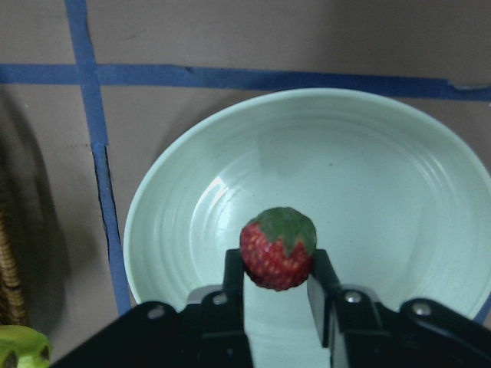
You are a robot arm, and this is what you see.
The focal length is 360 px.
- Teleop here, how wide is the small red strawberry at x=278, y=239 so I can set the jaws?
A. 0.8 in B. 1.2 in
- B
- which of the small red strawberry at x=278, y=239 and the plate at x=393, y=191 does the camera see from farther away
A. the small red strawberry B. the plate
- B
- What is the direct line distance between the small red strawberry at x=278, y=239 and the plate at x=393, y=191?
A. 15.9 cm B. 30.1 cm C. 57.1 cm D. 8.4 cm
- D
